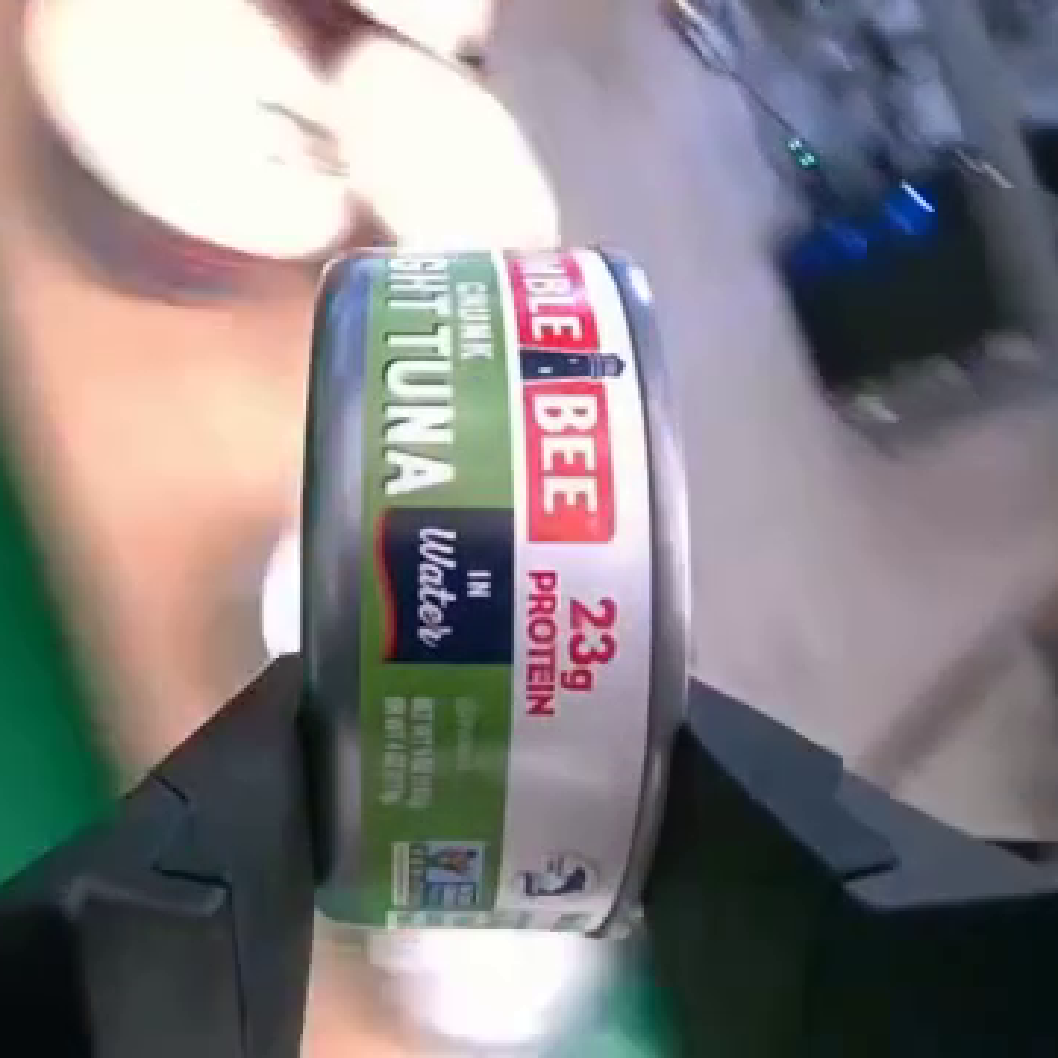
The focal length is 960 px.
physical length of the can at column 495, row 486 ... 6.8 cm
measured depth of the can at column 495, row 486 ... 8.4 cm
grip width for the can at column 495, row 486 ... 3.4 cm
